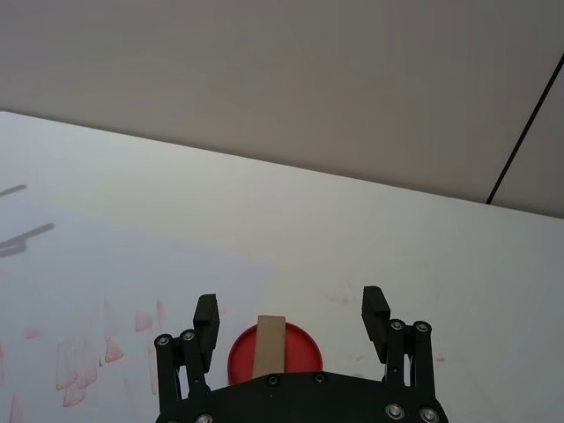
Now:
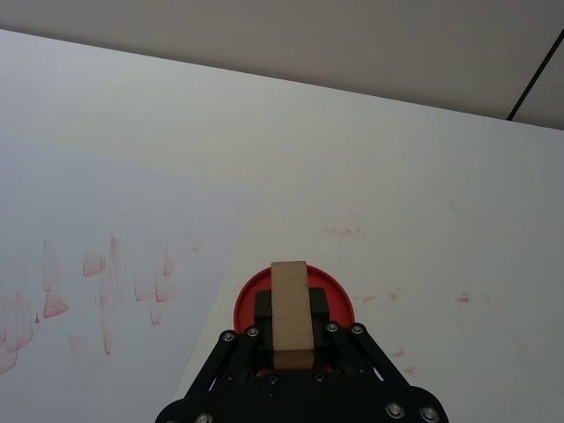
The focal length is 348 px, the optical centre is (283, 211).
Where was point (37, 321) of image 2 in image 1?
[100, 365]
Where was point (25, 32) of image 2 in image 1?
[90, 126]
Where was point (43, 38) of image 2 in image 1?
[104, 132]
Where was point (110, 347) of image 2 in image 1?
[155, 388]
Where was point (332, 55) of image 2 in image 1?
[336, 150]
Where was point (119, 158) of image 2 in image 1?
[163, 234]
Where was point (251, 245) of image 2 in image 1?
[266, 309]
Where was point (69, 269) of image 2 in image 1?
[124, 324]
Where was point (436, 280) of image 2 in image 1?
hidden
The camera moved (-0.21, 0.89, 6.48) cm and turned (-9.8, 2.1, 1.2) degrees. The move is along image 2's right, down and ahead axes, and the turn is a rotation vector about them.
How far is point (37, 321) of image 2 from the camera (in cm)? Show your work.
In image 1: (100, 365)
Lens distortion: small
Without the rotation = (100, 365) rotated by (9.8, -2.1, -1.2) degrees = (97, 304)
Disparity in x = 97 - 37 = 60 px
Pixels from centre = 97 - 283 = -186 px
Depth = (focal length * move right - pixels from centre * move ahead) / disparity = (348 * (-0.21) - (-186) * 6.48) / 60 = (-73.08 - (-1205.28)) / 60 = 1132.2 / 60 = 18.9 cm
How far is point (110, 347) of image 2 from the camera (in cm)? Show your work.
In image 1: (155, 388)
Lens distortion: small
Without the rotation = (155, 388) rotated by (9.8, -2.1, -1.2) degrees = (153, 323)
Disparity in x = 153 - 110 = 43 px
Pixels from centre = 153 - 283 = -130 px
Depth = (focal length * move right - pixels from centre * move ahead) / disparity = (348 * (-0.21) - (-130) * 6.48) / 43 = (-73.08 - (-842.4)) / 43 = 769.32 / 43 = 17.9 cm
